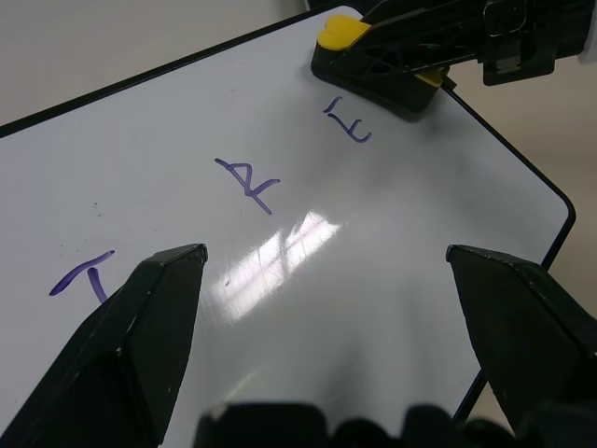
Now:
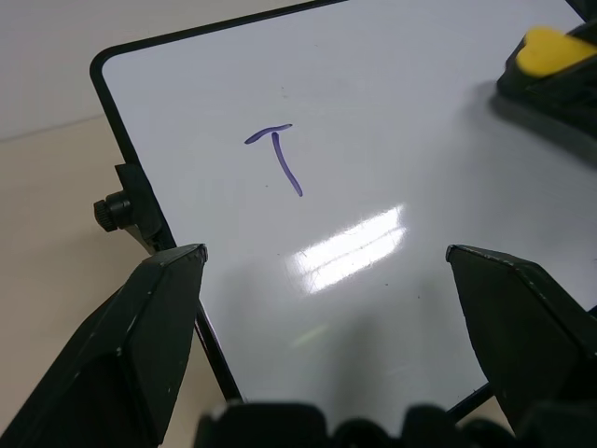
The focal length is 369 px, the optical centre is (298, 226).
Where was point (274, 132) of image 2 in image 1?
[91, 267]
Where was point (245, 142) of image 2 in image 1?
[51, 293]
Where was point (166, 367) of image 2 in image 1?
on the gripper
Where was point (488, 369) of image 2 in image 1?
on the gripper
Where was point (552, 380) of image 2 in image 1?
on the gripper
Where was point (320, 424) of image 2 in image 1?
on the gripper
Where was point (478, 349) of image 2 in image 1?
on the gripper
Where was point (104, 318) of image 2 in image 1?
on the gripper
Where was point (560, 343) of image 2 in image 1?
on the gripper
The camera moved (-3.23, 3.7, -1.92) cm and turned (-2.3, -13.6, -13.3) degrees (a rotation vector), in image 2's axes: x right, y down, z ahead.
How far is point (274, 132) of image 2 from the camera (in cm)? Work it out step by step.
Match in image 1: (91, 267)
Lens distortion: small
With the camera's turn undone = (91, 267) rotated by (2.3, 13.6, 13.3) degrees = (192, 214)
Shift in x = 192 - 274 = -82 px
Pixels from centre = 192 - 298 = -106 px
Depth = (focal length * move right - pixels from centre * move ahead) / shift = (369 * (-3.23) - (-106) * (-1.92)) / (-82) = (-1191.87 - 203.52) / (-82) = -1395.39 / (-82) = 17.0 cm
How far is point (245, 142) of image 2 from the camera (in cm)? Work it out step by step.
Match in image 1: (51, 293)
Lens distortion: small
With the camera's turn undone = (51, 293) rotated by (2.3, 13.6, 13.3) degrees = (156, 229)
Shift in x = 156 - 245 = -89 px
Pixels from centre = 156 - 298 = -142 px
Depth = (focal length * move right - pixels from centre * move ahead) / shift = (369 * (-3.23) - (-142) * (-1.92)) / (-89) = (-1191.87 - 272.64) / (-89) = -1464.51 / (-89) = 16.5 cm
